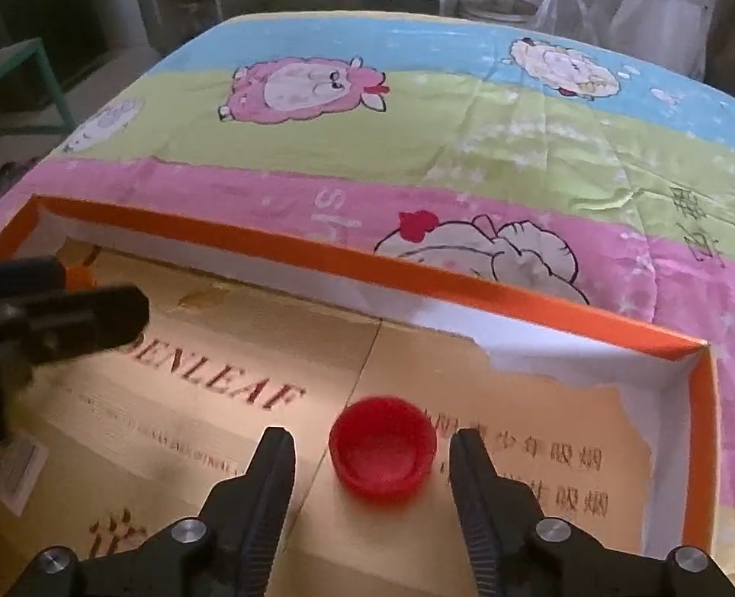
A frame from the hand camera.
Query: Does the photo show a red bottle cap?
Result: Yep
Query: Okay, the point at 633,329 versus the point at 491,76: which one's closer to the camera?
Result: The point at 633,329
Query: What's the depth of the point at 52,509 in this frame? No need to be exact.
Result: About 122mm
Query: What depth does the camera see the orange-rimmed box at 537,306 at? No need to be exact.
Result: About 139mm
